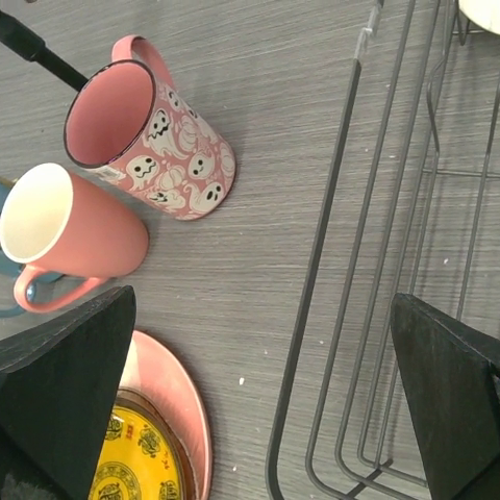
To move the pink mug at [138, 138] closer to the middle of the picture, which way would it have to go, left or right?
right
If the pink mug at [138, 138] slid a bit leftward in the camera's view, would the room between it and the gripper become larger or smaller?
larger
